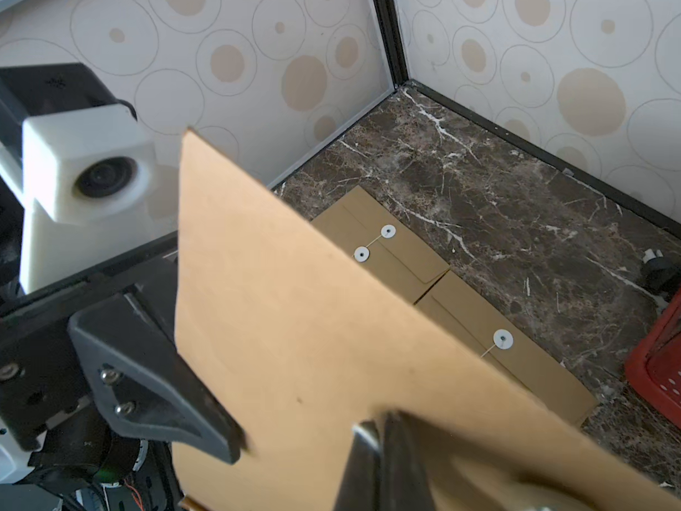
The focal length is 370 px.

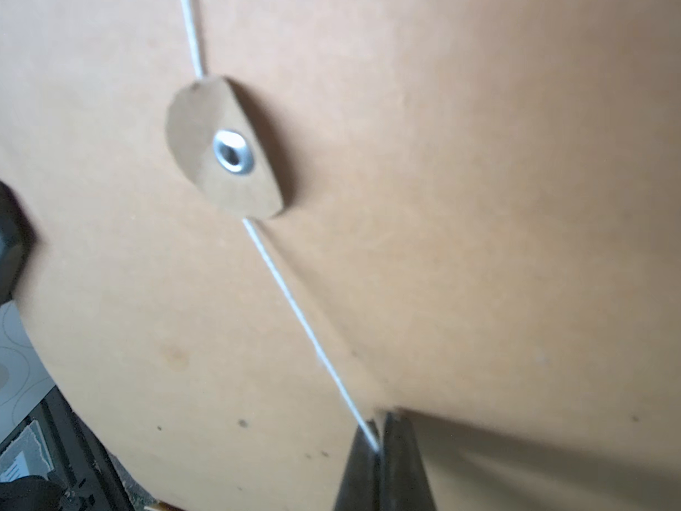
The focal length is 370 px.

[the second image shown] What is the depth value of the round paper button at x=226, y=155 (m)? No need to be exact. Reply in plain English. Depth: 0.07 m.
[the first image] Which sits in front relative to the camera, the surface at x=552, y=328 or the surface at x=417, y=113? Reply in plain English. Closer: the surface at x=552, y=328
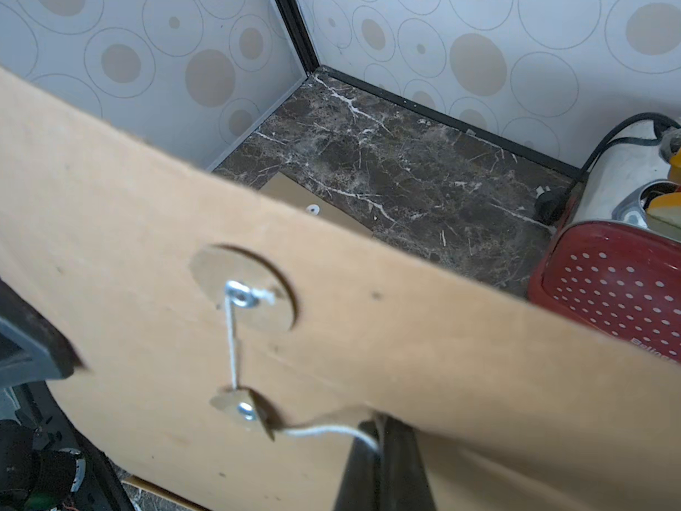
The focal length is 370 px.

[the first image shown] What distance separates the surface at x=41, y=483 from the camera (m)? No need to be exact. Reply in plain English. Depth: 0.46 m.
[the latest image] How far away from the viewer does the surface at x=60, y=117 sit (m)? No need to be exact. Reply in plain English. The depth is 0.07 m.
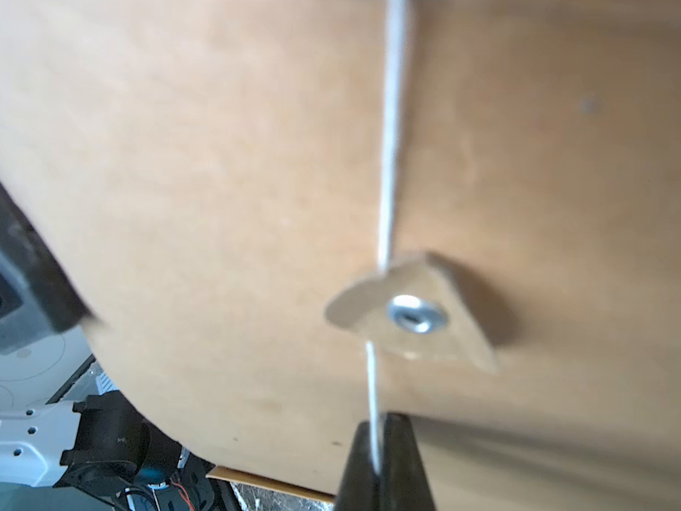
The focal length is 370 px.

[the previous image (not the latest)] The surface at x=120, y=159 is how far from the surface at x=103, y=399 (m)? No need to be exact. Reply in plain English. Estimated: 0.15 m.
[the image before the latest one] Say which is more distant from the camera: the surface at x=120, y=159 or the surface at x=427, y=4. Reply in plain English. The surface at x=427, y=4 is farther.
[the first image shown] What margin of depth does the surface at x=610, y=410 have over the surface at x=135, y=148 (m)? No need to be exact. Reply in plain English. Around 0.27 m, I think.
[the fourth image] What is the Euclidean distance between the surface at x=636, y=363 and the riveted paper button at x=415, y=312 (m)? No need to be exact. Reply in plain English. Straight line: 0.03 m.
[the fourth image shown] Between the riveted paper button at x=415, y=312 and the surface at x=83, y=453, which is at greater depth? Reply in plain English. I think the surface at x=83, y=453.
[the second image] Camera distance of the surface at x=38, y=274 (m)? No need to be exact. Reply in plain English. Roughly 0.13 m from the viewpoint.
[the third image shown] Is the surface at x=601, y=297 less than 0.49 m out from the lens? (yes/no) yes
